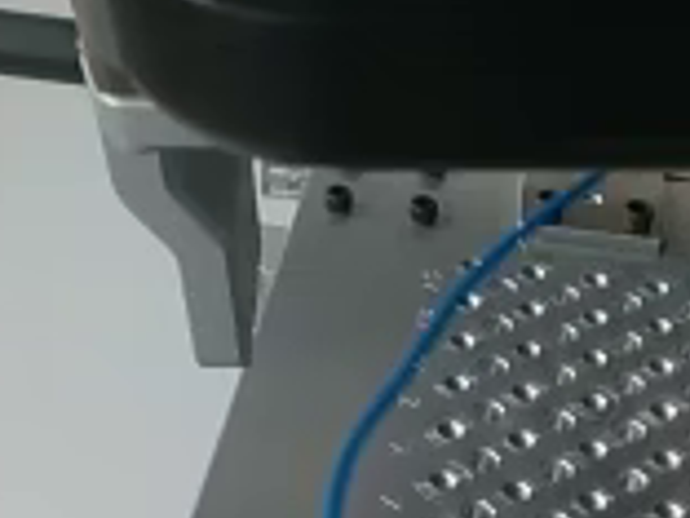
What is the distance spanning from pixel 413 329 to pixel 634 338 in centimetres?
6.9

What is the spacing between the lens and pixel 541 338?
16.11 inches

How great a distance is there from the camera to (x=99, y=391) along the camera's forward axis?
1383 mm

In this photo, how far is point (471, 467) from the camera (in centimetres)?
36.3

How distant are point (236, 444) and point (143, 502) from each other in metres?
0.917

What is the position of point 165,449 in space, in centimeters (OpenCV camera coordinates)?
(-17.4, 18.6, 131.5)

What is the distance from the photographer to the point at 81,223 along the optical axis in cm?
162.5

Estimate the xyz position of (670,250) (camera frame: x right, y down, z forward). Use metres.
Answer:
(0.110, -0.003, 0.451)

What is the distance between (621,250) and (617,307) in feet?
0.107

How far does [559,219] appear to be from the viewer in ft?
1.506

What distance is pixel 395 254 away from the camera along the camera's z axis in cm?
44.1

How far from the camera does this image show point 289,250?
44.2 cm

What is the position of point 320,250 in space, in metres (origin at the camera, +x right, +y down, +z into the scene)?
(-0.008, -0.003, 0.443)

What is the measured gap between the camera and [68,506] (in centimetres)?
124.6

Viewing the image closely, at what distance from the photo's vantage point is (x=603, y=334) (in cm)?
41.2

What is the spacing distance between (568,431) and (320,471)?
72 mm
